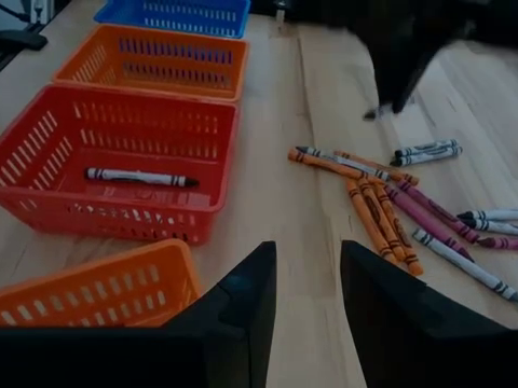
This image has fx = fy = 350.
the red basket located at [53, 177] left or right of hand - Left
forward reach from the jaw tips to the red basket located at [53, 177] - 6.4 inches
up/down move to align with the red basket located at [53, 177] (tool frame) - Down 1.0 inches
